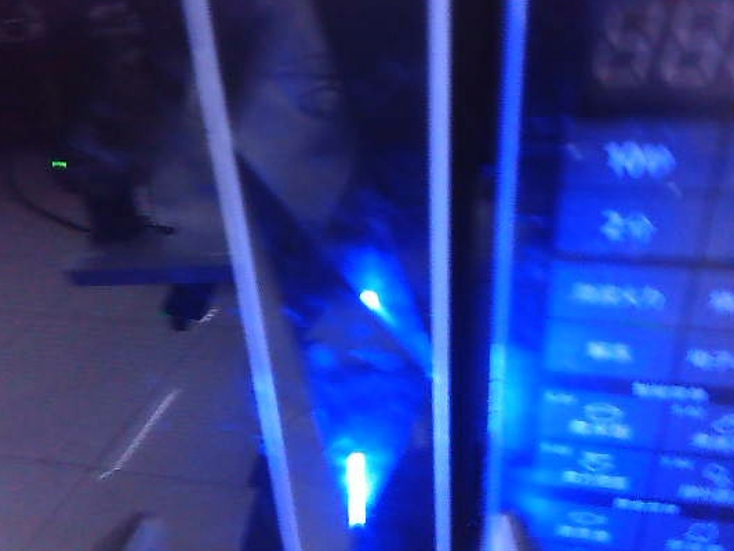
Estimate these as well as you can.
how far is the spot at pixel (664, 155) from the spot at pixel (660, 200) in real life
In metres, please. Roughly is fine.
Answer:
0.01m
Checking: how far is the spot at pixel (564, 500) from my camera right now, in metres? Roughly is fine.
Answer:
0.16m
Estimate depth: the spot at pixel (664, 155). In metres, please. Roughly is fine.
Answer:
0.11m
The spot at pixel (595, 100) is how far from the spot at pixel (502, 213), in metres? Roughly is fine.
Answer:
0.03m
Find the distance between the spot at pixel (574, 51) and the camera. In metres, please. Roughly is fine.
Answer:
0.11m
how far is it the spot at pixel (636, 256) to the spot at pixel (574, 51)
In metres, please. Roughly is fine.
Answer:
0.04m
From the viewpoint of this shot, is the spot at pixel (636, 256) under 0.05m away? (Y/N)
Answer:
N
